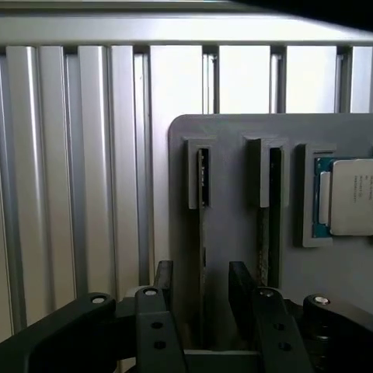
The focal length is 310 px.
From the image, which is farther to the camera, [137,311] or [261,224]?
[261,224]

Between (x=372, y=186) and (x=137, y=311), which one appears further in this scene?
(x=372, y=186)

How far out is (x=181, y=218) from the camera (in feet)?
0.595

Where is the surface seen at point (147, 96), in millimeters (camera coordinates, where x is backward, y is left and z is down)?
(-181, 23, -54)

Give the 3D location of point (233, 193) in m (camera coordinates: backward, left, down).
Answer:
(-0.179, -0.027, 0.004)

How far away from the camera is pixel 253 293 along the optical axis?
0.363 ft

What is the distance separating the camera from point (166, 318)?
9.0cm

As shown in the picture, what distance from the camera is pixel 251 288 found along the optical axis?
123 mm

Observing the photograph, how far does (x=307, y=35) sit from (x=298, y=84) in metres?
0.029

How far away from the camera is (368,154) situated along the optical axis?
7.17 inches

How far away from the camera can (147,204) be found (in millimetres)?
185

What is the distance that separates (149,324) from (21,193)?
132mm

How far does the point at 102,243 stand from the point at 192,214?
57 millimetres

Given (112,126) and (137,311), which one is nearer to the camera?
(137,311)

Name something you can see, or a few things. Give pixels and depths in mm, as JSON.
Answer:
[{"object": "grey holder", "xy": [233, 179], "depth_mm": 178}, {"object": "square silver processor chip", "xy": [360, 194], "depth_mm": 169}, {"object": "ram", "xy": [202, 233], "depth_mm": 160}]

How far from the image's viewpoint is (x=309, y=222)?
0.566ft

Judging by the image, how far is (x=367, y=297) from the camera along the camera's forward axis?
0.625ft

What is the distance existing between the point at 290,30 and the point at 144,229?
0.480ft
